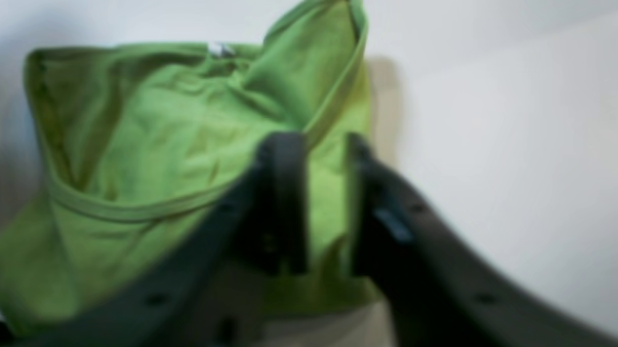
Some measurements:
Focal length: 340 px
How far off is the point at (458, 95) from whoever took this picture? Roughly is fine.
235mm
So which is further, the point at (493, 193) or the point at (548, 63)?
the point at (548, 63)
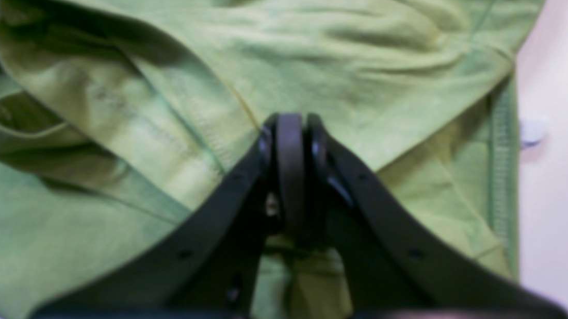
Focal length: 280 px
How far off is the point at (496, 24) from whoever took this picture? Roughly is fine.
109mm
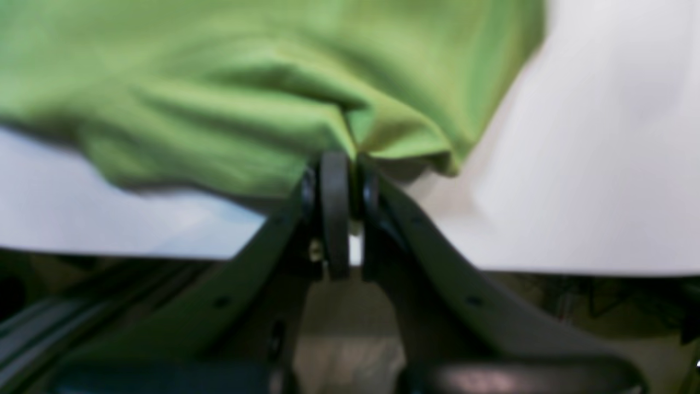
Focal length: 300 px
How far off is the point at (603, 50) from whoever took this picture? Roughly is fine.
168mm
